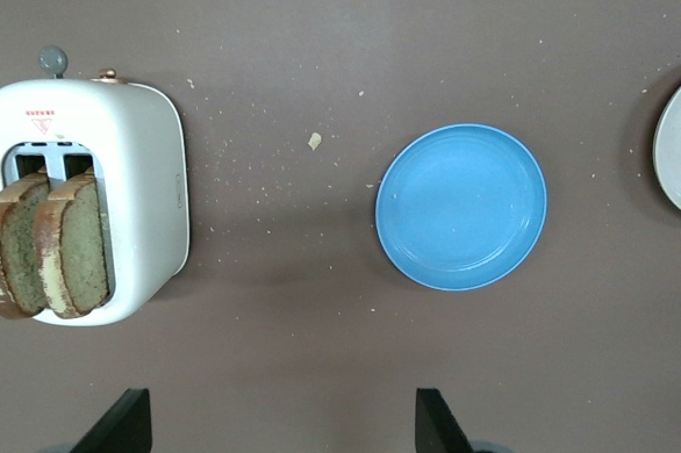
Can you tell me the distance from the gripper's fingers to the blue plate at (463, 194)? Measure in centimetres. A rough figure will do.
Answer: The blue plate at (463, 194) is 43 centimetres away.
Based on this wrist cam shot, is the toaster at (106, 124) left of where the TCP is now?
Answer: yes
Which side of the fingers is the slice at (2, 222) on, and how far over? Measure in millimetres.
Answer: Probably 218 millimetres left.
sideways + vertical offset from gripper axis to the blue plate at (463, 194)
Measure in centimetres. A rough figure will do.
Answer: It's 19 centimetres right and 7 centimetres up in the gripper's frame.
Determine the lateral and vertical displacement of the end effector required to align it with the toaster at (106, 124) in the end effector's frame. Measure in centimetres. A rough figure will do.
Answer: The alignment correction needed for the toaster at (106, 124) in the gripper's frame is 16 centimetres left and 13 centimetres up.
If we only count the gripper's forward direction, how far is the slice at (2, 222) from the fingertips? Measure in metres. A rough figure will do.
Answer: Close to 0.17 metres.
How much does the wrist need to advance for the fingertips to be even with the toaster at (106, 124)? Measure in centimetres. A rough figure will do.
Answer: About 22 centimetres.
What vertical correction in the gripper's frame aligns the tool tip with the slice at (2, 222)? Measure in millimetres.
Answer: The TCP, moving up or down in gripper coordinates to center on the slice at (2, 222), needs to go 52 millimetres up.
